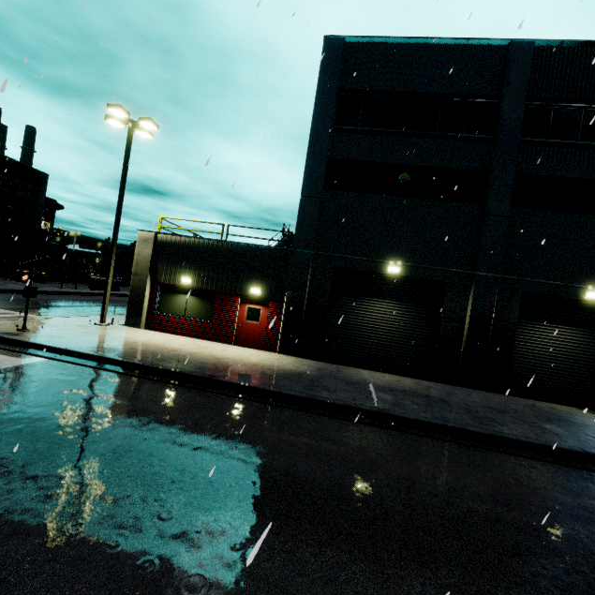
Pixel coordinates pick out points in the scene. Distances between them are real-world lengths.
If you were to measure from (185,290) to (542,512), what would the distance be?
14.5 meters

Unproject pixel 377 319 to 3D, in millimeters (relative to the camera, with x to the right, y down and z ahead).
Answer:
(3691, 1005, 13886)

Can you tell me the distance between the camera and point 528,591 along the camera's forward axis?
140 inches

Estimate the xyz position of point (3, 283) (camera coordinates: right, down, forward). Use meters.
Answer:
(-29.25, -1.38, 29.86)

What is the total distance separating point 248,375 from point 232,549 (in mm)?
6349

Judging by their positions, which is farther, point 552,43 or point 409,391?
point 552,43

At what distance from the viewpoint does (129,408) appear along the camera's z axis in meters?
6.79

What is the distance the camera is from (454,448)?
722cm

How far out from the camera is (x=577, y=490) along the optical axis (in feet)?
20.0

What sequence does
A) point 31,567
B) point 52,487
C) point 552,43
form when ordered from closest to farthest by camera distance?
point 31,567 < point 52,487 < point 552,43

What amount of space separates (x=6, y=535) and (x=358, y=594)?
389 cm

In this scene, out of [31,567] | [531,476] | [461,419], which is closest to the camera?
[31,567]

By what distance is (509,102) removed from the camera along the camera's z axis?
1270cm

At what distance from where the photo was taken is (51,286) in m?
35.0

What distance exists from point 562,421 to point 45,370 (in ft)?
52.4

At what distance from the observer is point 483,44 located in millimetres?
13084

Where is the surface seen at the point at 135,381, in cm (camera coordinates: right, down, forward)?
(-456, 238, 846)

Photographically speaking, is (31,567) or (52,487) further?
(52,487)

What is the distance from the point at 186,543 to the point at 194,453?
1.93 metres

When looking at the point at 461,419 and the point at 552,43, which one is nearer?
the point at 461,419

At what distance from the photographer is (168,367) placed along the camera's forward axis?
9.24m

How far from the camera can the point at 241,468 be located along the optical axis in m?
5.13

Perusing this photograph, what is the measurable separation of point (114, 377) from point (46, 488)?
16.1ft
